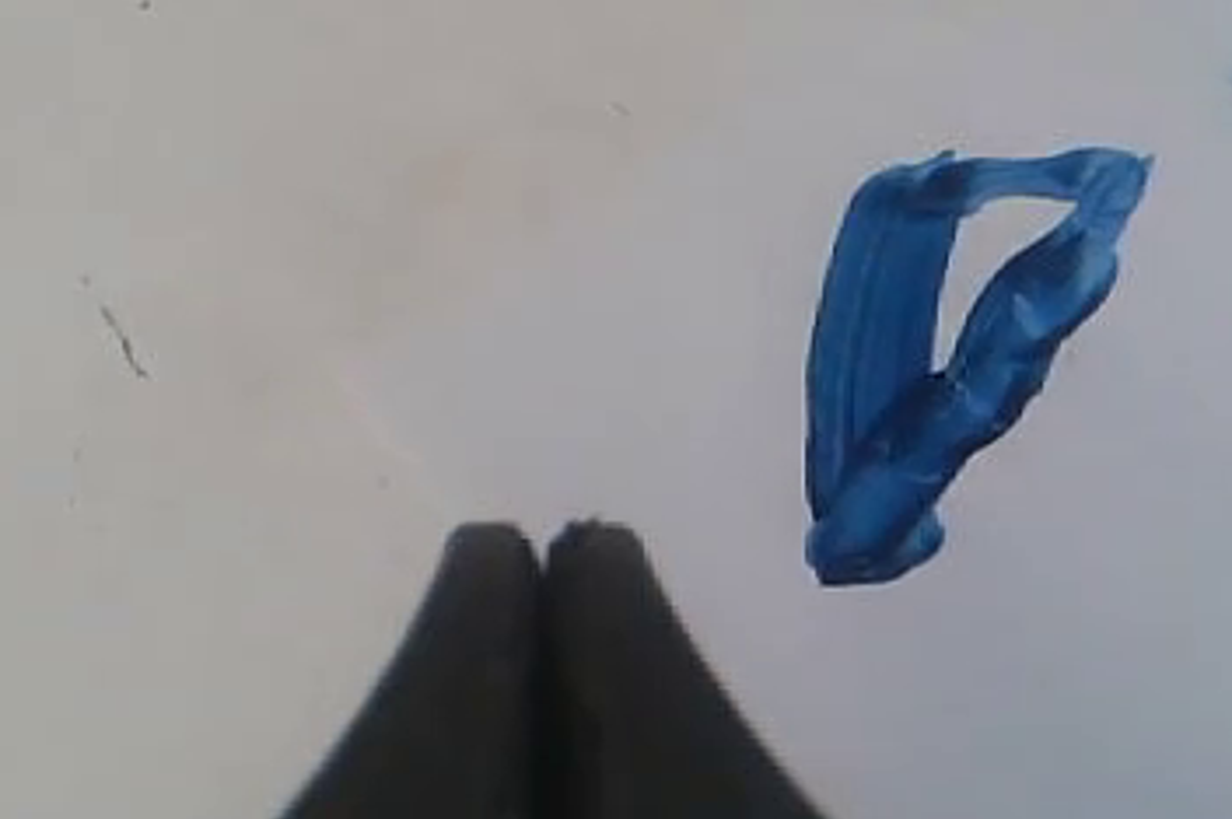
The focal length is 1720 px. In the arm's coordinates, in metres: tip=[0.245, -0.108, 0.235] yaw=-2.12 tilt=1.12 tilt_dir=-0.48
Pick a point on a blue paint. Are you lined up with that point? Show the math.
Blue paint: at (897, 425)
Where the gripper would land if lowered vertically: below the picture
Error right in the picture ~ 0.052 m
Error up in the picture ~ 0.169 m
Picture right, in the arm's axes = (cos(yaw), sin(yaw)) = (cos(-2.12), sin(-2.12)) = (-0.522, -0.853)
Picture up, in the arm's axes = (-sin(yaw), cos(yaw)) = (0.853, -0.522)
Move = error right * picture right + error up * picture up = 0.052 * (-0.522, -0.853) + 0.169 * (0.853, -0.522) = (0.117, -0.133) m
Target = tip + move = (0.245, -0.108) + (0.117, -0.133) = (0.362, -0.241) m
Distance to move = sqrt(0.117**2 + (-0.133)**2) = 0.177 m
Lined up (within 0.02 m)? 0.177 >= 0.02, so no
